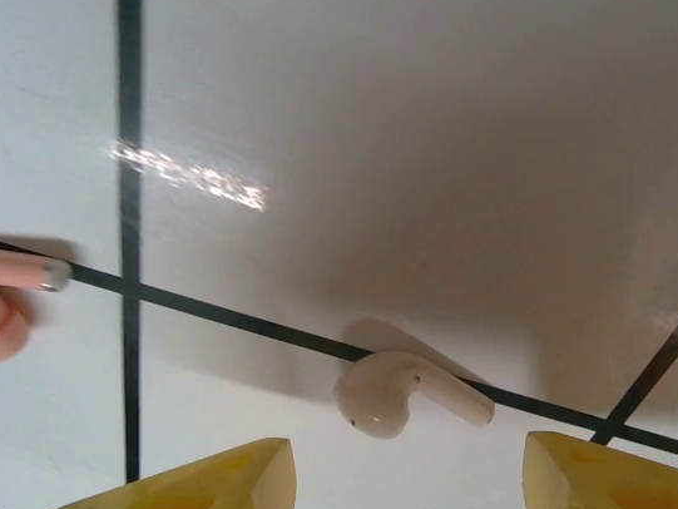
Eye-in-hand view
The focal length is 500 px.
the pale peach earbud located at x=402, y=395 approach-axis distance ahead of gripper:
0.6 cm
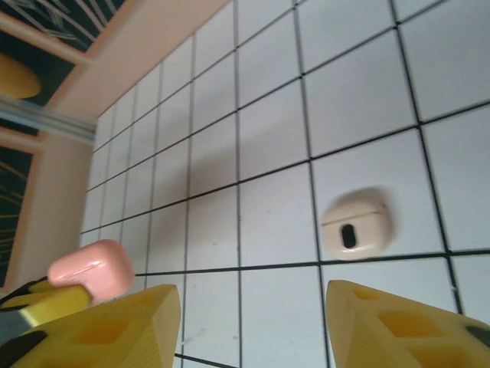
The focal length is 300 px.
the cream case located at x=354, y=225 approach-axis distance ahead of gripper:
12.7 cm
